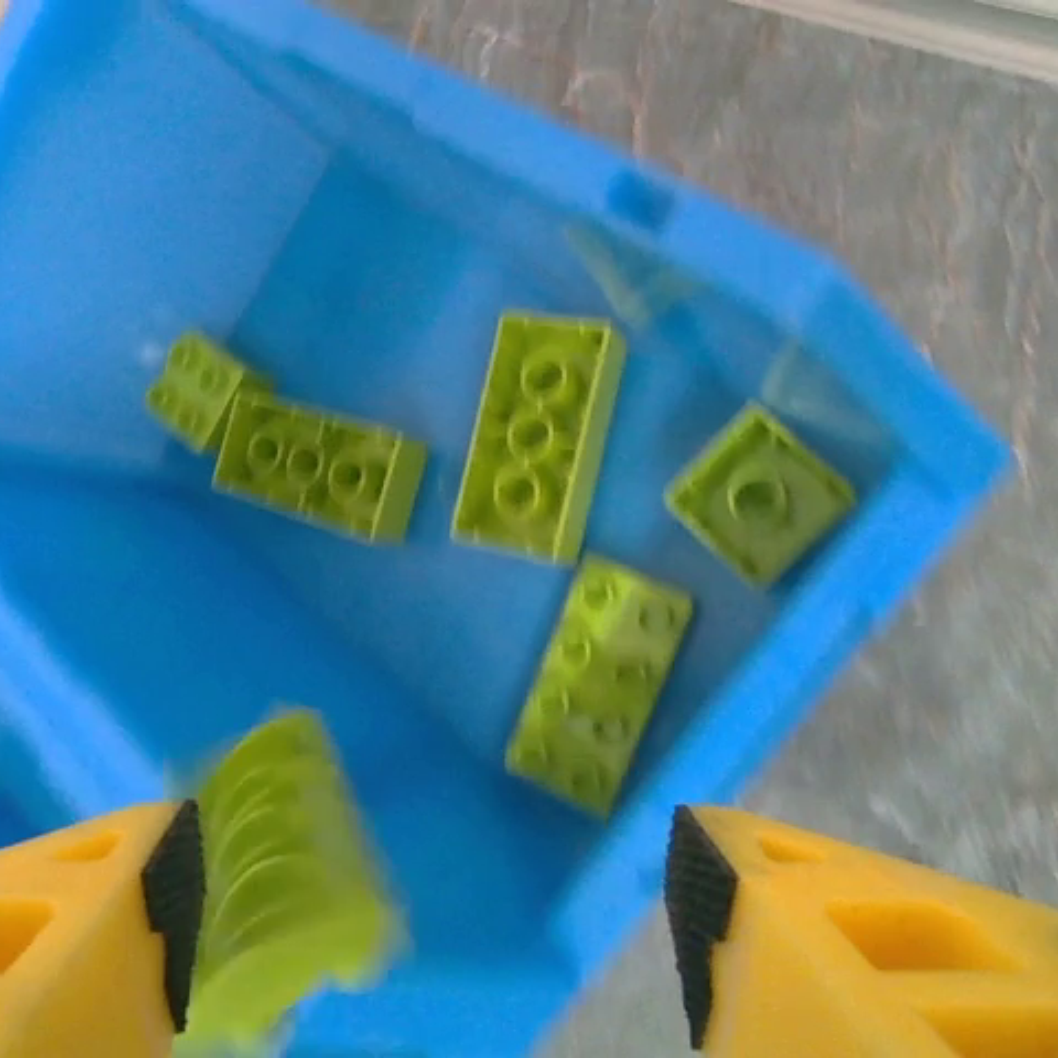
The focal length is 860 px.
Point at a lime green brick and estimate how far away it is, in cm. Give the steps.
Location: (616, 640)
Endpoints: (555, 791), (641, 576)
Apparent span = √((641 − 555)² + (791 − 576)²) = 232 px
Real span ≈ 6.4 cm
Depth = focal length × real span ÷ apparent span = 860 × 6.4 ÷ 232 = 23.7 cm
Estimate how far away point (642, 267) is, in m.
0.156
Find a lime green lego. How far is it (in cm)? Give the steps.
Location: (556, 369)
Endpoints: (513, 550), (567, 320)
Apparent span = √((567 − 513)² + (550 − 320)²) = 236 px
Real span ≈ 6.4 cm
Depth = focal length × real span ÷ apparent span = 860 × 6.4 ÷ 236 = 23.3 cm
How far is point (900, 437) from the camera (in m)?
0.155
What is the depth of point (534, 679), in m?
0.251
